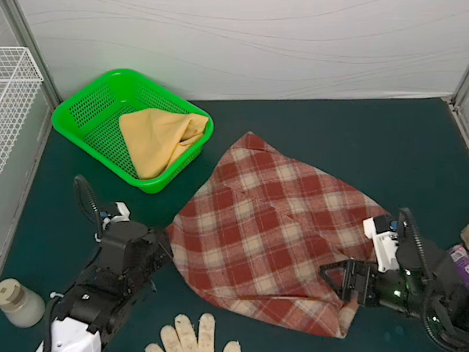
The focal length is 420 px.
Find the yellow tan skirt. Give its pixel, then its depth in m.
(158, 135), 1.075 m
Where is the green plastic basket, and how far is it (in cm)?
(92, 118), 117.6 cm
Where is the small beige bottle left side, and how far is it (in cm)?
(13, 298), 76.4 cm
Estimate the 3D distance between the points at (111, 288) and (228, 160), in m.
0.517
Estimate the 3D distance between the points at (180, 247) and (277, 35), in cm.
59.8
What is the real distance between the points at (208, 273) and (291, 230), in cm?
20.7
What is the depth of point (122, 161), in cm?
109.9
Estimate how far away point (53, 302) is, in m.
0.594
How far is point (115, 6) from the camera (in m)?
1.031
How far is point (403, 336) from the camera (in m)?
0.837
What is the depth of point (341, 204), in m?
1.005
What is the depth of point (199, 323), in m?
0.835
